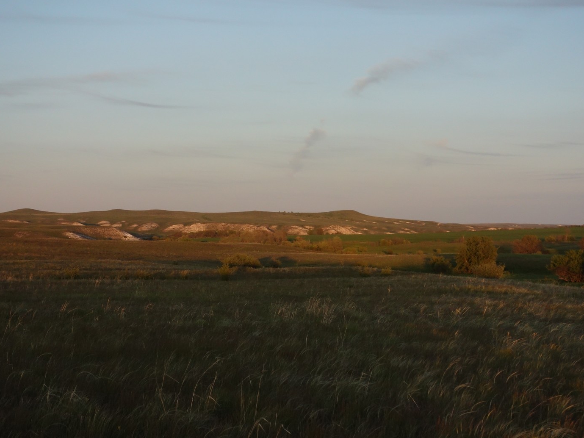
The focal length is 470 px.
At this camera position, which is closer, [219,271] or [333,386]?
[333,386]

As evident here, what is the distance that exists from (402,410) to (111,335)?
4.02 meters

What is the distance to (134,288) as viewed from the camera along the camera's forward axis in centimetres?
1380

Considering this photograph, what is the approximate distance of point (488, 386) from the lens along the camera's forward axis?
4946mm

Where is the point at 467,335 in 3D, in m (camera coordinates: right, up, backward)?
(2.90, -1.93, -7.75)

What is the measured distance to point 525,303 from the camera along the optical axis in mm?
12571

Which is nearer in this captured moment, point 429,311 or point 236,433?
point 236,433

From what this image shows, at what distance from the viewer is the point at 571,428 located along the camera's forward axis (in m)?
4.00

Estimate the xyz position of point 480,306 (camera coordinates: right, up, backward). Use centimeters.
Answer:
(465, -217, -1159)

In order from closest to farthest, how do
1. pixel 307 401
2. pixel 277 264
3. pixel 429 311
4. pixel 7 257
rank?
pixel 307 401
pixel 429 311
pixel 7 257
pixel 277 264

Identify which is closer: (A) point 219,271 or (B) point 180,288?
(B) point 180,288

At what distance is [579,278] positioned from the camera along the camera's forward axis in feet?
153

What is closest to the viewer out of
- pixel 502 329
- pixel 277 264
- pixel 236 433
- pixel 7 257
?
pixel 236 433

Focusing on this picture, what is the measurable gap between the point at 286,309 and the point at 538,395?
18.1 feet

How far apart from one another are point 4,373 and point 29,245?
45.7m

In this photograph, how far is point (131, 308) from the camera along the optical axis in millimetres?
9107

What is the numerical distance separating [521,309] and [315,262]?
3628 centimetres

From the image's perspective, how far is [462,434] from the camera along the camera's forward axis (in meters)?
3.74

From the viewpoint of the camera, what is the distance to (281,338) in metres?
6.69

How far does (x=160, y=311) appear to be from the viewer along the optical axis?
8.94m

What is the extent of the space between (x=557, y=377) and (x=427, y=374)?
171cm

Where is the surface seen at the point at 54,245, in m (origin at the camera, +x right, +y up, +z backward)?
(-23.95, -2.65, -46.64)

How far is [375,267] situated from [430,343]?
32288 millimetres
